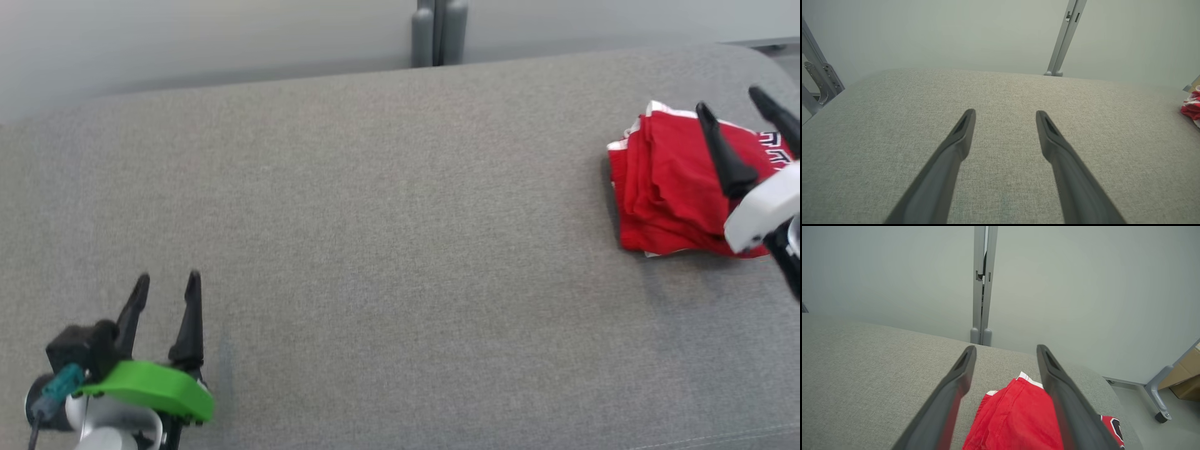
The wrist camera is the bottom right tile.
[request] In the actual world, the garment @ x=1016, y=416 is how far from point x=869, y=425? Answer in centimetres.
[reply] ~23.0 centimetres.
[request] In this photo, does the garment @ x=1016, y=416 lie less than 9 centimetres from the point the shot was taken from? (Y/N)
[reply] N.
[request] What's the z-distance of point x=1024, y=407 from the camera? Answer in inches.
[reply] ~8.3 inches.
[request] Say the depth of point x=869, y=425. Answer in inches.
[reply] ~9.0 inches.
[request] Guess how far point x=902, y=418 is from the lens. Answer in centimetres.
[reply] ~24.2 centimetres.
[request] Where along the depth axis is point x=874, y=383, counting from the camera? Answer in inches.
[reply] ~11.1 inches.
